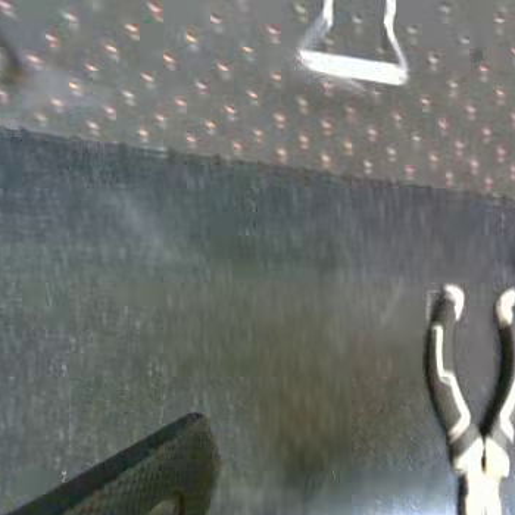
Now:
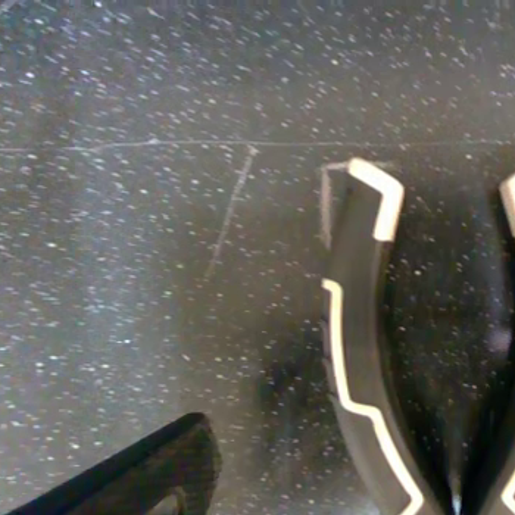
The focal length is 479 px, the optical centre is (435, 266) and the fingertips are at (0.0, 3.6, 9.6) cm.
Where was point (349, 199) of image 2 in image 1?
[445, 299]
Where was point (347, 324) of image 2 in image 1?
[444, 341]
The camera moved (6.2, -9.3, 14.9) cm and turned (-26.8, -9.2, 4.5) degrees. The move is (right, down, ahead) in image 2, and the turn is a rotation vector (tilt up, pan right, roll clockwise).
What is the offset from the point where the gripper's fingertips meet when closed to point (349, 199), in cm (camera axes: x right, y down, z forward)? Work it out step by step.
In image 1: (445, 299)
Lens distortion: small
Without the rotation = (445, 299) rotated by (26.8, 9.2, -4.5) degrees = (522, 58)
Disparity in x = 522 - 349 = 173 px
Pixels from centre = 522 - 435 = 87 px
Depth = (focal length * move right - pixels from centre * move ahead) / disparity = (479 * 6.2 - 87 * 14.9) / 173 = (2969.8 - 1296.3) / 173 = 1673.5 / 173 = 9.7 cm
Right of the camera = (x - centre x) * depth / focal length = (349 - 435) * 9.7 / 479 = -1.7 cm
Down from the camera = (y - centre y) * depth / focal length = (199 - 266) * 9.7 / 479 = -1.4 cm
Offset = (right, down, depth) - fingertips = (-1.7, -1.4, 9.7) - (0.0, 3.6, 9.6) = (-1.7, -5.0, 0.1) cm
Between the fingers? no
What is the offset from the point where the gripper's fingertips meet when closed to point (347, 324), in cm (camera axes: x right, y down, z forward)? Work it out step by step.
In image 1: (444, 341)
Lens distortion: small
Without the rotation = (444, 341) rotated by (26.8, 9.2, -4.5) degrees = (522, 106)
Disparity in y = 106 - 324 = -218 px
Pixels from centre = 106 - 266 = -160 px
Depth = (focal length * move down - pixels from centre * move ahead) / disparity = (479 * (-9.3) - (-160) * 14.9) / (-218) = (-4454.7 - (-2384)) / (-218) = -2070.7 / (-218) = 9.5 cm
Right of the camera = (x - centre x) * depth / focal length = (347 - 435) * 9.5 / 479 = -1.7 cm
Down from the camera = (y - centre y) * depth / focal length = (324 - 266) * 9.5 / 479 = 1.2 cm
Offset = (right, down, depth) - fingertips = (-1.7, 1.2, 9.5) - (0.0, 3.6, 9.6) = (-1.7, -2.4, -0.1) cm
Between the fingers? no
